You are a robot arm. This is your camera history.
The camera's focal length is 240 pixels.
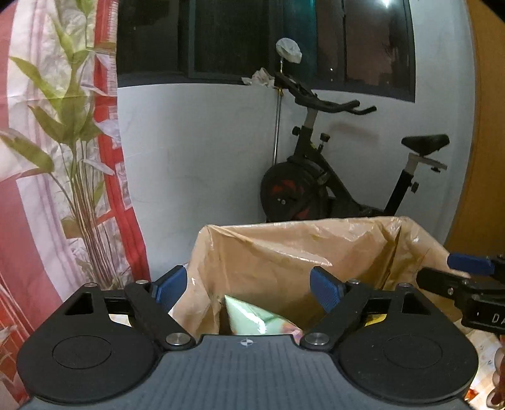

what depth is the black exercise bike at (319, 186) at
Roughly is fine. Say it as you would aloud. One hundred nineteen centimetres.
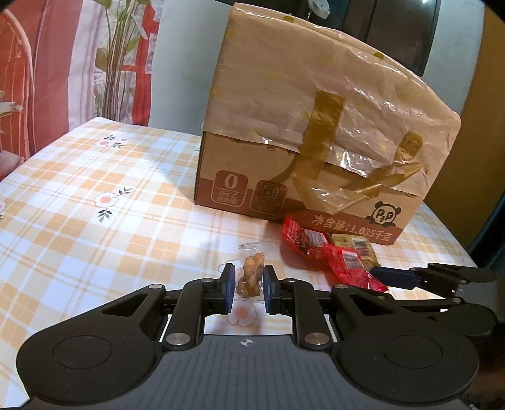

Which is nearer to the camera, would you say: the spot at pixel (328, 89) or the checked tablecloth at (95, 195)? The spot at pixel (328, 89).
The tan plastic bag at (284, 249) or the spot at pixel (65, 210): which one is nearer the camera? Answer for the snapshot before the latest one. The tan plastic bag at (284, 249).
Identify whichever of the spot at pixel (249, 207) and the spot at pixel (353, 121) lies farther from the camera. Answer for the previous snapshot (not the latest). The spot at pixel (249, 207).
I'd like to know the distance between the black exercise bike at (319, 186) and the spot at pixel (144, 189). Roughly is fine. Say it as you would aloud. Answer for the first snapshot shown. Eighty-seven centimetres.
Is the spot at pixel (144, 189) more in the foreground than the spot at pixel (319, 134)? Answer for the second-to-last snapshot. Yes.
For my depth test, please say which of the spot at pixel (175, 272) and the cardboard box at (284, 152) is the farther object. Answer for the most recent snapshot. The cardboard box at (284, 152).
